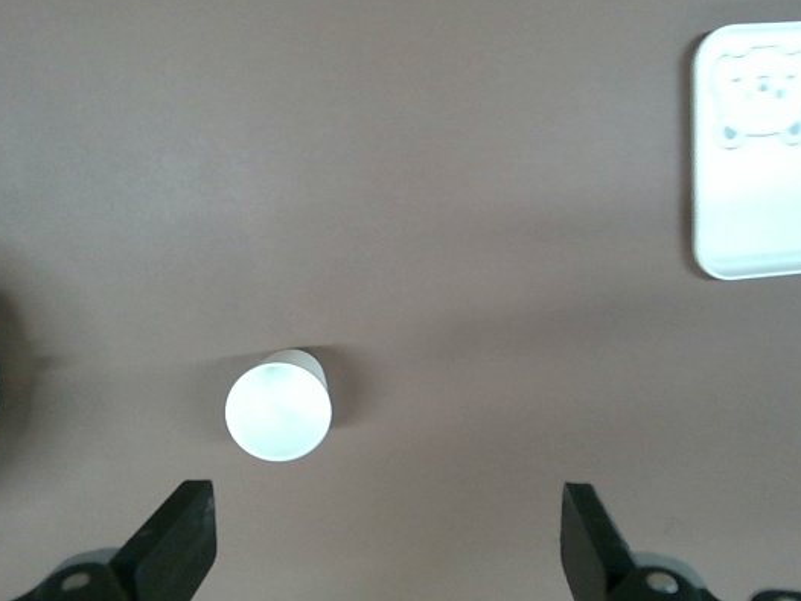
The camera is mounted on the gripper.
Question: Can you confirm the jaws are lined up with the round white cup to within 50 mm?
Answer: no

Question: How far ahead of the fingertips is the round white cup, measured along the gripper's pointing direction? Reply in plain English.
Answer: Moving straight along its axis, the tool tip reaches the level of the round white cup after 276 mm.

